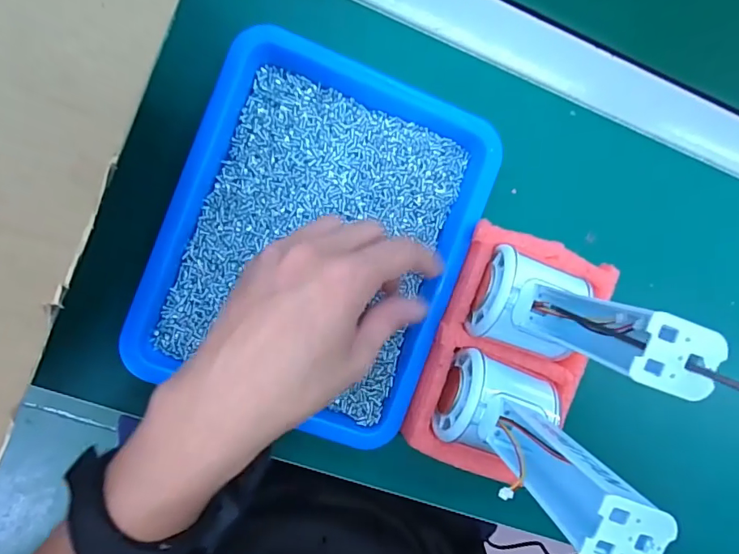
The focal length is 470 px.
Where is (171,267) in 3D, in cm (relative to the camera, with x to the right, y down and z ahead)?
(-11.7, -0.6, 27.7)

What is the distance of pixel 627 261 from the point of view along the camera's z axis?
1.491 feet

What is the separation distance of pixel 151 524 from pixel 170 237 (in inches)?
5.86

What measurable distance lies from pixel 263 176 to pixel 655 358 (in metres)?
0.227

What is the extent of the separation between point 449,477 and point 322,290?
7.25 inches

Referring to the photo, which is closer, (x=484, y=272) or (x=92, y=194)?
(x=92, y=194)

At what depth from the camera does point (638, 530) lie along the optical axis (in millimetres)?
165

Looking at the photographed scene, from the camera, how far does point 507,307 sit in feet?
0.832

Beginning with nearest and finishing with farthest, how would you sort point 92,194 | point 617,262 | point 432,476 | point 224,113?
point 92,194
point 224,113
point 432,476
point 617,262

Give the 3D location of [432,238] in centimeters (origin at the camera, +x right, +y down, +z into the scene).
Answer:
(4.1, -2.5, 30.8)

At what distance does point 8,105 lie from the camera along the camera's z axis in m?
0.150

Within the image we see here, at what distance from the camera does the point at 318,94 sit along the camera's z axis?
0.291 meters

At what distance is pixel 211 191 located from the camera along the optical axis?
284mm

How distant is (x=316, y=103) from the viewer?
292 mm

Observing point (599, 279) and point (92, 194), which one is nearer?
point (92, 194)

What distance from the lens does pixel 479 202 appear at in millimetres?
291

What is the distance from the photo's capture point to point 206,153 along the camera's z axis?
270mm

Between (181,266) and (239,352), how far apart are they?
4.39 inches

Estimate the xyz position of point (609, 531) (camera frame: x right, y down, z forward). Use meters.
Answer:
(0.084, 0.089, 0.163)

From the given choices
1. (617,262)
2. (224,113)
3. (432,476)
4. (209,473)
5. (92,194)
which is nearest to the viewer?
(92,194)

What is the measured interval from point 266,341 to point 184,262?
0.386ft

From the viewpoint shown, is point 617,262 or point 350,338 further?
point 617,262

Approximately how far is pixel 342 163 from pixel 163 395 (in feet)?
0.565
